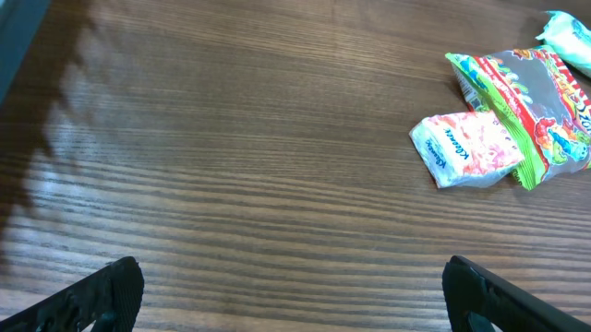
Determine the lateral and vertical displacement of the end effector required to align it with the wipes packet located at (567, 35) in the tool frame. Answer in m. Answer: It's 0.299 m to the right and 0.058 m up in the gripper's frame.
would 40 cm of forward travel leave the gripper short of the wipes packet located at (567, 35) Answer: no
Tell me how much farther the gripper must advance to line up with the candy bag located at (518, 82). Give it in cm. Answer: 19.0 cm forward.
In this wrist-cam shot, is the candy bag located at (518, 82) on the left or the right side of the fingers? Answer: Right, no doubt.
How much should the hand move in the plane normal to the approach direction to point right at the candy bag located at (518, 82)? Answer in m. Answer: The sideways and vertical offset from the gripper's axis to the candy bag located at (518, 82) is 0.191 m to the right and 0.025 m up.
